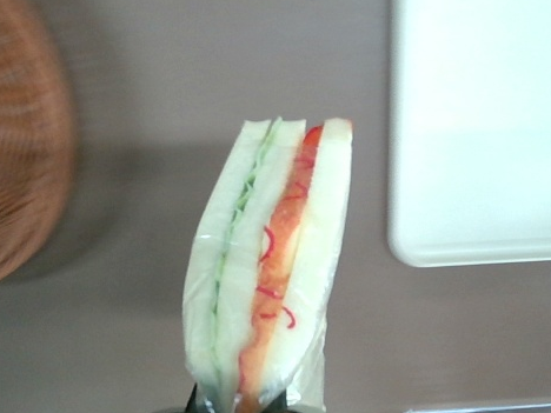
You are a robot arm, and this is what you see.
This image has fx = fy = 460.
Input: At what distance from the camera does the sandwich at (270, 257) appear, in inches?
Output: About 5.5in
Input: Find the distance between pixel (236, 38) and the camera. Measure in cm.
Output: About 37.6cm
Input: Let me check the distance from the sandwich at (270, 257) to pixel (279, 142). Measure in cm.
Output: About 5.1cm
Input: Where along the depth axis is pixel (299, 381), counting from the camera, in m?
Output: About 0.133m
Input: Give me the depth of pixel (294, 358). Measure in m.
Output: About 0.126m
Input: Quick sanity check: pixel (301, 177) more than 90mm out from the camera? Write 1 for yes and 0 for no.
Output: 1
